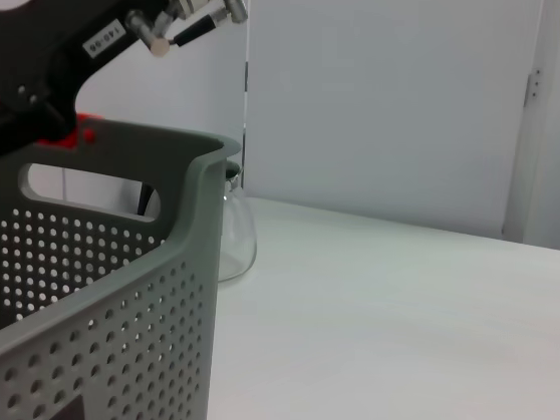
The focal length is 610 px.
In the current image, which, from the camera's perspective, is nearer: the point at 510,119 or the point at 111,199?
the point at 111,199

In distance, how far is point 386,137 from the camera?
844mm

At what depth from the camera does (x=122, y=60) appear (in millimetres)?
640

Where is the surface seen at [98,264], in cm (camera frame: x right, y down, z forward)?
(-12.4, 3.7, 42.2)

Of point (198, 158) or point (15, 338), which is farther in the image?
point (198, 158)

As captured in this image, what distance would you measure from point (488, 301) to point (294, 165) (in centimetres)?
37.7

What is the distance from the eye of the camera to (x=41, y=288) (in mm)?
440

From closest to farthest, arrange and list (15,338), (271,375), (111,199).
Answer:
(15,338) < (271,375) < (111,199)

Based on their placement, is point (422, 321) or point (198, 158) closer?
point (198, 158)

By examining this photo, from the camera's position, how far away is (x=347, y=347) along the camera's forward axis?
504mm

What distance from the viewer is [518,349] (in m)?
0.519

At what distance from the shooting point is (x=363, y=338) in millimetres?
520

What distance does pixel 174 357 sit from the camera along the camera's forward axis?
0.307m

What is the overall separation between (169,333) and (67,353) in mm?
75

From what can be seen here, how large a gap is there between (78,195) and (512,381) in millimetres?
430

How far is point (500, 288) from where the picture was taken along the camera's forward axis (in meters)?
0.644

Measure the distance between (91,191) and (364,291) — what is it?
29.7cm

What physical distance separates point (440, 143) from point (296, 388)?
19.09 inches

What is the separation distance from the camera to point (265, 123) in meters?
0.894

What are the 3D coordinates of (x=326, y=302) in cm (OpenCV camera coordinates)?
(4.5, 8.8, 58.4)

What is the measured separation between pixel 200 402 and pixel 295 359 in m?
0.143

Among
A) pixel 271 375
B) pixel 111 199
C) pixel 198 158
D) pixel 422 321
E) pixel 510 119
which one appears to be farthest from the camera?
pixel 510 119

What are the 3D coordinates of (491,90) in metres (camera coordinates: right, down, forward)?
(0.272, -0.154, 0.791)
